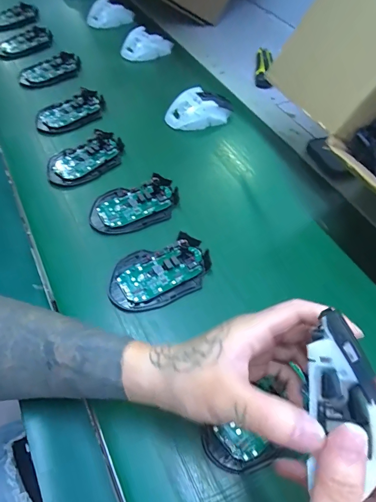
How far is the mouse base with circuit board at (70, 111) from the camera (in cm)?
55.8
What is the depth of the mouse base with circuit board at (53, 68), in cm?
63.8
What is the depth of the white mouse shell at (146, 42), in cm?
70.2
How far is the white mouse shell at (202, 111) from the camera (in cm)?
56.6
